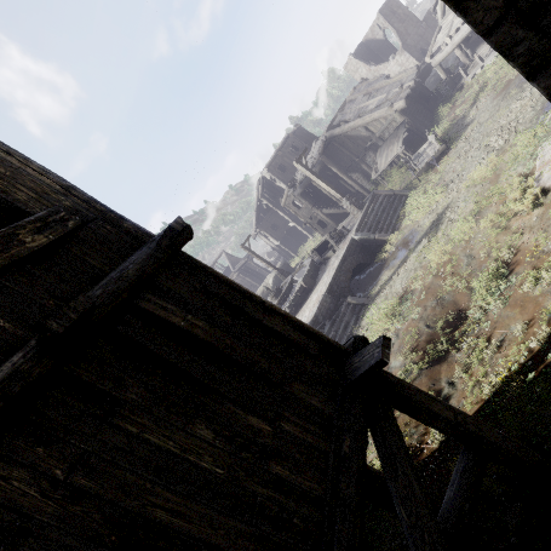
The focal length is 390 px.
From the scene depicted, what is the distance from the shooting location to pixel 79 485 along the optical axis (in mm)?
2436

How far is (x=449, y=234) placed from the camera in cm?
1436

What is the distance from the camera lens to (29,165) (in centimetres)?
448

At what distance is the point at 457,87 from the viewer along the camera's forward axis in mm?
26211

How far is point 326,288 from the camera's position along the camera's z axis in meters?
18.7

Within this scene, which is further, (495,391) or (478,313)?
(478,313)

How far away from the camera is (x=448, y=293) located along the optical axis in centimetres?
1247

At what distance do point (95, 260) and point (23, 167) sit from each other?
4.55 feet

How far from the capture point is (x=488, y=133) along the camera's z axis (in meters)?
17.2

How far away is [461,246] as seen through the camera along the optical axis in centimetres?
1315

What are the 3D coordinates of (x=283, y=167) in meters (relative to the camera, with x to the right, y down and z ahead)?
(1.08, -12.50, 47.29)

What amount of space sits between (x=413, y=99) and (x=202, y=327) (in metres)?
29.6

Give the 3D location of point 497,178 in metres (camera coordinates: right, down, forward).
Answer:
(7.82, -3.37, 13.81)

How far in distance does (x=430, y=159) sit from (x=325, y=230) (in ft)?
49.6

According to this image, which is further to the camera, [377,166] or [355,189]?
[355,189]

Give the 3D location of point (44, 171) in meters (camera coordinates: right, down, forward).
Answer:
(-2.55, -1.13, 4.53)

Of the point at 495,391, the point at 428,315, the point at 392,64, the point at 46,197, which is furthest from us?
the point at 392,64

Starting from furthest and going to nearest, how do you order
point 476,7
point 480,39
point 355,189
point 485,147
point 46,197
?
point 355,189
point 480,39
point 485,147
point 46,197
point 476,7

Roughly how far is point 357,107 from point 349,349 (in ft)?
97.4

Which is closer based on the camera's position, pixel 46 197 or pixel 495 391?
pixel 46 197

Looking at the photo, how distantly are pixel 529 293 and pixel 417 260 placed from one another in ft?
19.3

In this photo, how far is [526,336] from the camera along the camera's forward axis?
842 cm

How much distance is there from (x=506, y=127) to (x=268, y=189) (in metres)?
35.3
